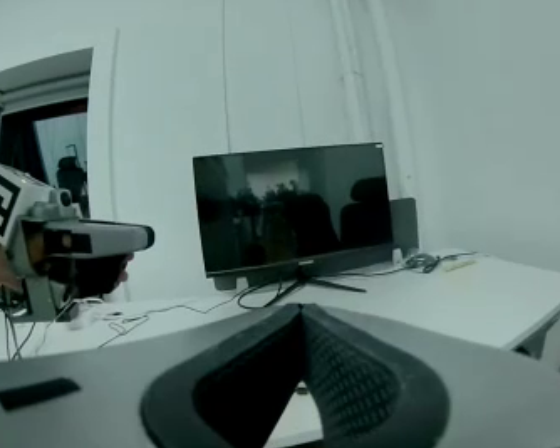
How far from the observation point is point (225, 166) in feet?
2.44

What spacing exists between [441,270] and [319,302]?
459mm

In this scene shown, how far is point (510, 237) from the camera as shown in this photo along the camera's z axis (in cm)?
74.3

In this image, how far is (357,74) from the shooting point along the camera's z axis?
91.5 cm

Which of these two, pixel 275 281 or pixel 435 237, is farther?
pixel 435 237

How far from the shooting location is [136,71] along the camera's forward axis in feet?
2.82

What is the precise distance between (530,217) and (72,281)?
1161 mm

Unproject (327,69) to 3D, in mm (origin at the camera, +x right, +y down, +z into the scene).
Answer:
(212, -693, 991)

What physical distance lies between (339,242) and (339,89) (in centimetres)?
69.4

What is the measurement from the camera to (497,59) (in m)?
0.60

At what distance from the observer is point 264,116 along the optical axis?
96.7 cm

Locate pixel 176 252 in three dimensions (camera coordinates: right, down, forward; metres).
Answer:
(-0.399, 0.117, 0.963)

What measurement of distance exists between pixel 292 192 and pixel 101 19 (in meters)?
1.19

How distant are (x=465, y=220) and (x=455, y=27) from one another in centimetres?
84.6

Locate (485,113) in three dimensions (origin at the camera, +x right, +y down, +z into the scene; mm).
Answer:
(787, -396, 727)

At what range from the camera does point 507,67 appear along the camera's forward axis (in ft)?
1.89

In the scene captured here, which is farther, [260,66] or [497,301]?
[260,66]

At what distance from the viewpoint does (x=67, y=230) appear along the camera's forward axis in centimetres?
21.1

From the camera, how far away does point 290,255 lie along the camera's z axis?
79.7cm

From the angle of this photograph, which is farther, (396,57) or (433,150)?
(433,150)

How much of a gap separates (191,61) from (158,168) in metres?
0.47
